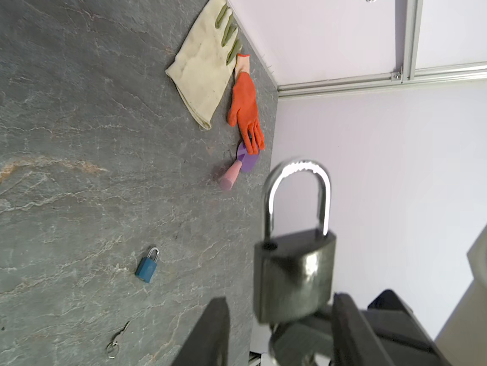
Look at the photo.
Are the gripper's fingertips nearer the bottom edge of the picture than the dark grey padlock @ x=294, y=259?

Yes.

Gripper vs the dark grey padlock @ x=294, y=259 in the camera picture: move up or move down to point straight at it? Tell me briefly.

Looks like up.

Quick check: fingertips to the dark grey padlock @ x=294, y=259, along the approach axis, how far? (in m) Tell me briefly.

That'd be 0.011 m.

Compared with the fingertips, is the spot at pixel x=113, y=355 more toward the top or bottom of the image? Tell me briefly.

The spot at pixel x=113, y=355 is nearer the bottom of the image than the fingertips.

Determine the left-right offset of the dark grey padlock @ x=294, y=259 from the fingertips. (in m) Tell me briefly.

0.007 m right, more or less.

